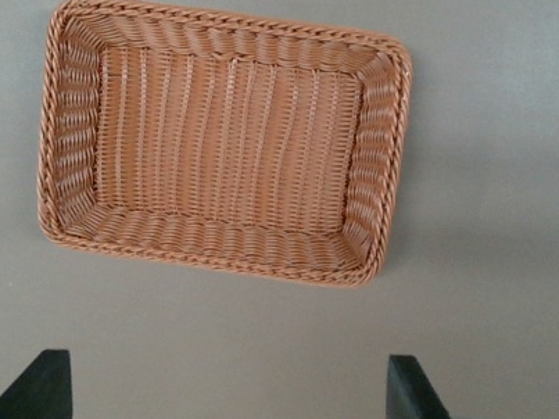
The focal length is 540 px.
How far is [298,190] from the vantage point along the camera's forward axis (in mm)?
574

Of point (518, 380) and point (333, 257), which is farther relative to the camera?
point (518, 380)

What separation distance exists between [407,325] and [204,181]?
276 mm

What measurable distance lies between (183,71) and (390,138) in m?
0.223

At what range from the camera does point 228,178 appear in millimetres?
573

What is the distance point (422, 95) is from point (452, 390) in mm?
334

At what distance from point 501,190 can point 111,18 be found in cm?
43.7

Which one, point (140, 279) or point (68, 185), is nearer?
point (68, 185)

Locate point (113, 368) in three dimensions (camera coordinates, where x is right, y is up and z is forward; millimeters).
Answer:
(-192, -182, 621)

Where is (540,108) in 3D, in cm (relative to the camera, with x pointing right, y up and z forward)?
(27.3, 10.6, 56.4)

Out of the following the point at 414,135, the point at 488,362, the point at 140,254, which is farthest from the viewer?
the point at 488,362

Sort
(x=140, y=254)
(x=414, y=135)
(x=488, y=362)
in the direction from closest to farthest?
(x=140, y=254)
(x=414, y=135)
(x=488, y=362)

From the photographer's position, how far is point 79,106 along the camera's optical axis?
53.7cm

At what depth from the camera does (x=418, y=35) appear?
1.801ft

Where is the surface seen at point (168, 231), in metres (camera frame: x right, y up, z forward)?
(-0.116, -0.022, 0.561)

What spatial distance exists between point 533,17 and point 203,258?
0.416m

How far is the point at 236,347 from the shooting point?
0.616 m

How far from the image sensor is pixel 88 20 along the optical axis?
500mm

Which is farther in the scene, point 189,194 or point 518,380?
point 518,380

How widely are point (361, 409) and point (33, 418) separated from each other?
0.554 meters

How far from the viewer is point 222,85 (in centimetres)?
55.4

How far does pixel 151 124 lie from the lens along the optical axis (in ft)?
1.845

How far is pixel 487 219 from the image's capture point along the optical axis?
23.10 inches
